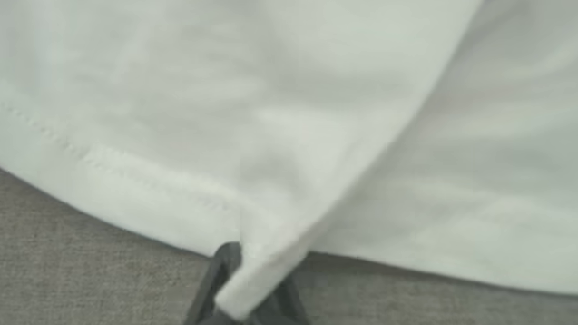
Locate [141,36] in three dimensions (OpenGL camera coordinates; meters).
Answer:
(-0.036, 0.030, -0.108)

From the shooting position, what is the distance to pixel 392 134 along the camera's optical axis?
0.287ft

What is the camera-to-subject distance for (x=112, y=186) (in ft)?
0.36

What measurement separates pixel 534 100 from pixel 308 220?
56 mm

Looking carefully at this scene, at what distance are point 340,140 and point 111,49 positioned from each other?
61 millimetres

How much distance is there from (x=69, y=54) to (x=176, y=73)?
3.0 centimetres

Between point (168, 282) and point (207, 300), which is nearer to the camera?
point (207, 300)

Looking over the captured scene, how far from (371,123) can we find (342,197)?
0.02m

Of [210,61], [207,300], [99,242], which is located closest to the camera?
[207,300]

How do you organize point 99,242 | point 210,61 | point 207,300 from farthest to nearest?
point 99,242 > point 210,61 > point 207,300

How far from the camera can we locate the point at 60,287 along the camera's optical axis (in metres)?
0.12

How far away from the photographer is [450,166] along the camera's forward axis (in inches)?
3.93

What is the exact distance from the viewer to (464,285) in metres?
0.10

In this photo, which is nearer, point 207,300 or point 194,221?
point 207,300

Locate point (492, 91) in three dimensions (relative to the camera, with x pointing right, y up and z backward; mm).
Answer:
(43, 15, -103)

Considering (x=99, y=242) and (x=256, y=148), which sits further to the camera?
(x=99, y=242)

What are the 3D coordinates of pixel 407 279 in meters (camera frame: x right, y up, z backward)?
(0.026, -0.026, -0.101)

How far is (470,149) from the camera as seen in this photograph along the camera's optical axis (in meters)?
0.10

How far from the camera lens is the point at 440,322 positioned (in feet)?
0.31

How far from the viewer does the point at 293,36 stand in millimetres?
96

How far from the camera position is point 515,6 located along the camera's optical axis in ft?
0.36

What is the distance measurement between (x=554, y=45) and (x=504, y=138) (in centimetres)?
2.5

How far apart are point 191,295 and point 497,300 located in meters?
0.07
